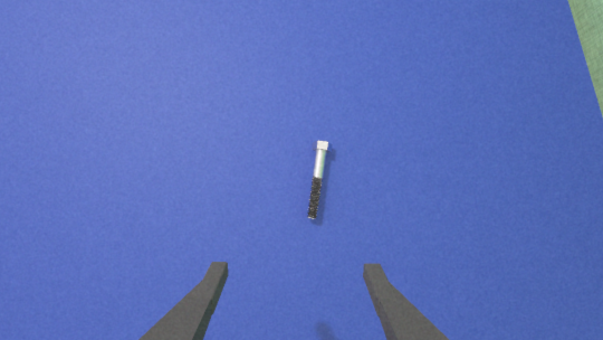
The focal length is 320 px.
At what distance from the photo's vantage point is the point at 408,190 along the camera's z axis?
0.23m

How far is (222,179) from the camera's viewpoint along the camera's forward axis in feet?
0.77

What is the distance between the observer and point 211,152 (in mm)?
239

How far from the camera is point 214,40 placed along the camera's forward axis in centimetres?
25.4

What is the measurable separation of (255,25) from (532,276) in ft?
0.89

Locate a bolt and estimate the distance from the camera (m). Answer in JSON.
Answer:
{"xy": [317, 175], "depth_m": 0.226}

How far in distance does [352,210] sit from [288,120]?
0.268 ft

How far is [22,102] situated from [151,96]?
0.10m

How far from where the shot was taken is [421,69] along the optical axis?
25.0cm

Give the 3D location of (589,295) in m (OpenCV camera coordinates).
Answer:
(0.191, 0.083, 0.223)

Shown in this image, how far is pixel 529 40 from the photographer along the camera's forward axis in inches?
9.99

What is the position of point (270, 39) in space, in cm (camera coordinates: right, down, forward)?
(-2.5, -10.5, 25.4)

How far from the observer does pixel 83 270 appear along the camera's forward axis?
0.23 m

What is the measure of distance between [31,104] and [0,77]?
1.46 inches

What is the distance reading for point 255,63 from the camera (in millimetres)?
250
